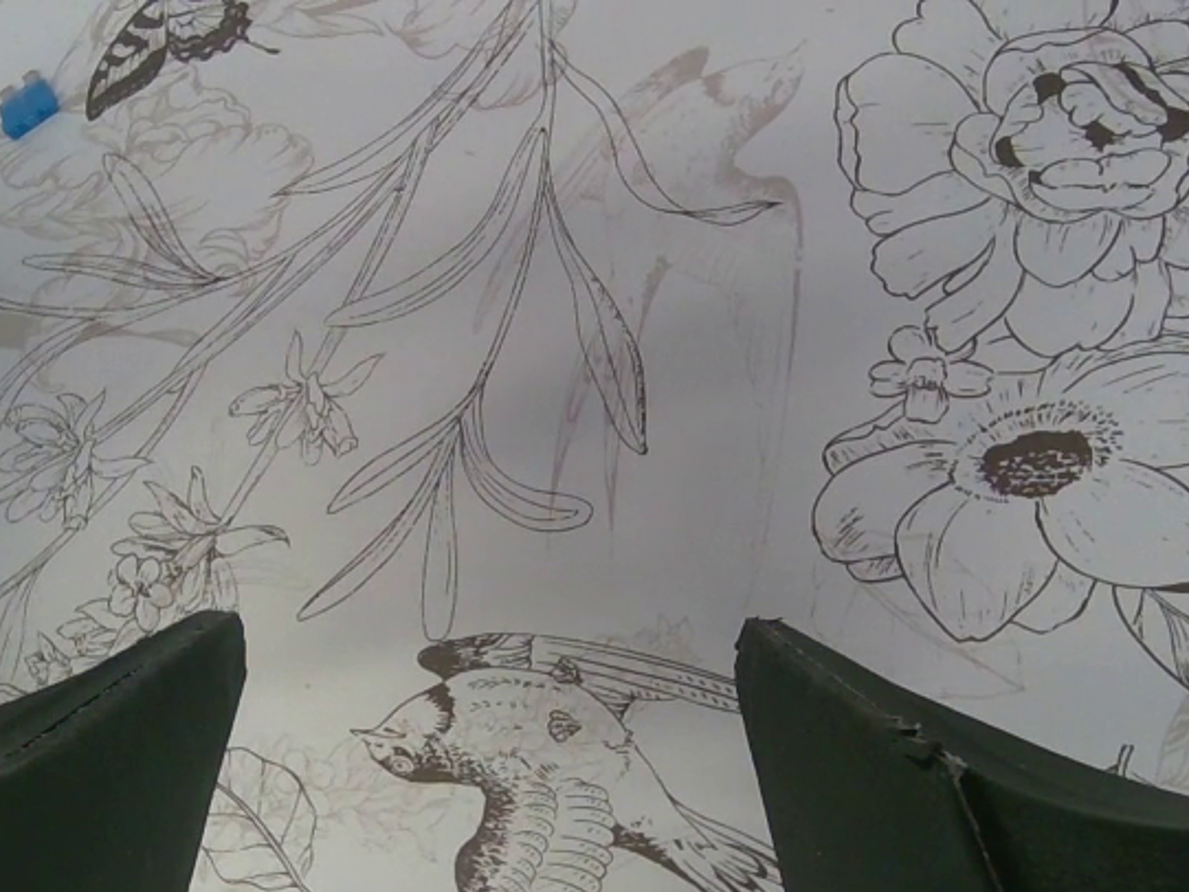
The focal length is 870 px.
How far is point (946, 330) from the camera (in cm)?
20.3
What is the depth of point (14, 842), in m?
0.08
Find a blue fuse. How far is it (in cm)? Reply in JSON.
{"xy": [27, 104], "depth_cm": 27.6}
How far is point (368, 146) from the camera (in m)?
0.25
